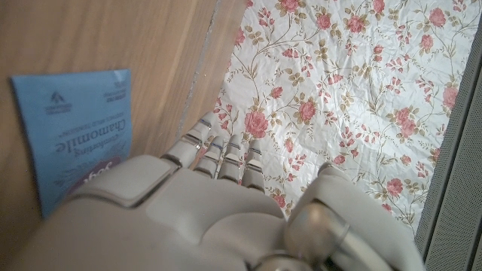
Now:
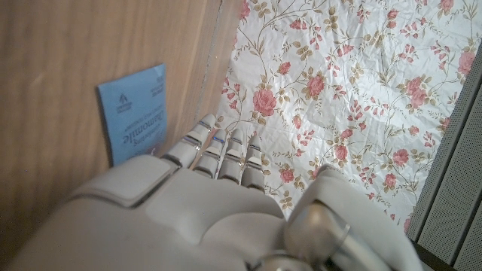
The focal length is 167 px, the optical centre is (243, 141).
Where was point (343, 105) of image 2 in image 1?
[335, 130]
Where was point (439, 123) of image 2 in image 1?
[430, 154]
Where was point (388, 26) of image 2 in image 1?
[374, 60]
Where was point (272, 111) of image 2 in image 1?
[263, 133]
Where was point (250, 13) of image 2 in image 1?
[244, 40]
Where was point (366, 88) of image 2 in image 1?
[356, 116]
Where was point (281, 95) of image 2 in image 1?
[273, 118]
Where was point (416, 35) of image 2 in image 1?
[401, 69]
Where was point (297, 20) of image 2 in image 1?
[289, 49]
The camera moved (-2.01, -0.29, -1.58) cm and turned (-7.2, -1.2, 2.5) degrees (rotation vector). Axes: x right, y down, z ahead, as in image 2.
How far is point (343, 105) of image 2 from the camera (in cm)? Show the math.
Same point in image 1: (335, 130)
Lens distortion: small
With the camera's turn undone = (335, 130) rotated by (7.2, 1.2, -2.5) degrees = (340, 104)
Disparity in x = 340 - 343 = -3 px, too small to triangulate
Depth ≈ 57.0 cm
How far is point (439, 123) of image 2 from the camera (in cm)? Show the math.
Same point in image 1: (430, 154)
Lens distortion: small
With the camera's turn undone = (430, 154) rotated by (7.2, 1.2, -2.5) degrees = (438, 125)
Disparity in y = 125 - 123 = 2 px, too small to triangulate
Depth ≈ 60.6 cm
